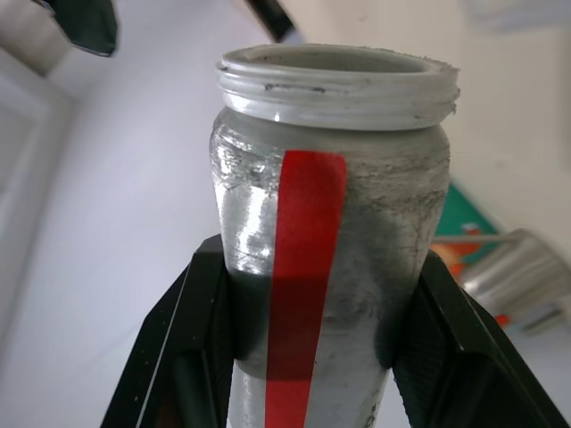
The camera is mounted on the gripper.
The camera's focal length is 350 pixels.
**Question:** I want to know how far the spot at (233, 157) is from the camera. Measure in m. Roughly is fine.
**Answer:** Around 0.06 metres.

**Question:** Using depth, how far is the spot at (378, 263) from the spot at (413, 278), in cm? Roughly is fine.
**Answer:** My estimate is 1 centimetre.

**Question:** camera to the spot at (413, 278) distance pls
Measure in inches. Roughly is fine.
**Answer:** It's roughly 3 inches from the lens.

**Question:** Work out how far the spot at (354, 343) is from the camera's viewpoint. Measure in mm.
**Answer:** About 71 millimetres from the camera.

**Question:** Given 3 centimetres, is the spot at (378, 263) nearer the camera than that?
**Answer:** no

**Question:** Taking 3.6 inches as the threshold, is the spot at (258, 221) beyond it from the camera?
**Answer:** no

